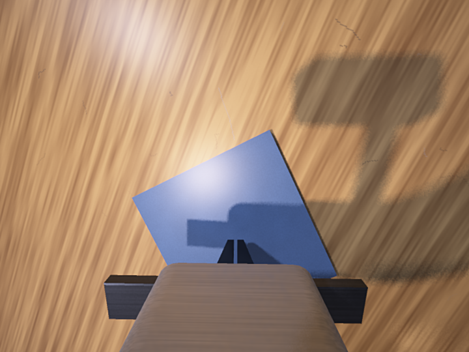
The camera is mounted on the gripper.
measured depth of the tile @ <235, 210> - 14.4 cm
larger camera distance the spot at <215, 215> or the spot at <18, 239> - the spot at <18, 239>
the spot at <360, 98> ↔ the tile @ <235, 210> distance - 10.2 cm
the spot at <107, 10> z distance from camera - 14.3 cm
